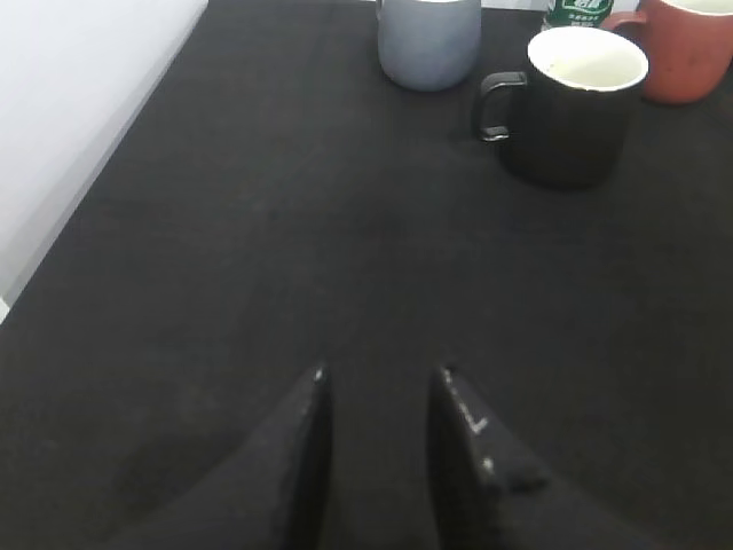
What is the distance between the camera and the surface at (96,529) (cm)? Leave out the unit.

26.1

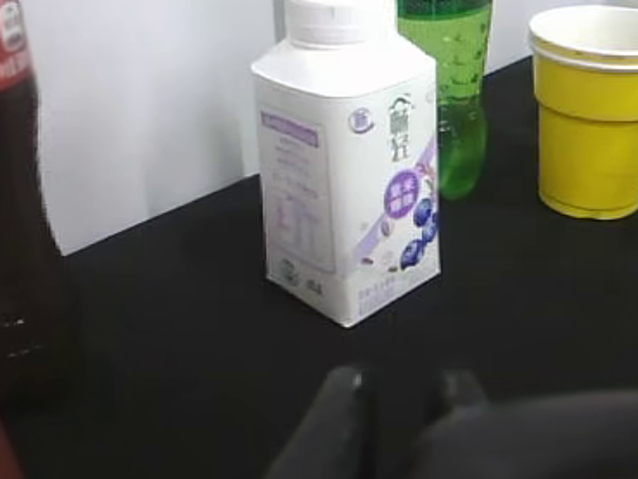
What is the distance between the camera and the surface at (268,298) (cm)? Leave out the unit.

34.6

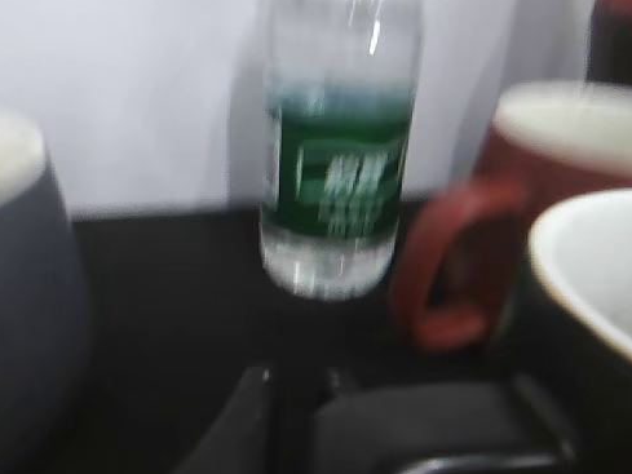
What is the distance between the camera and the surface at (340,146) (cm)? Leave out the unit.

22.4

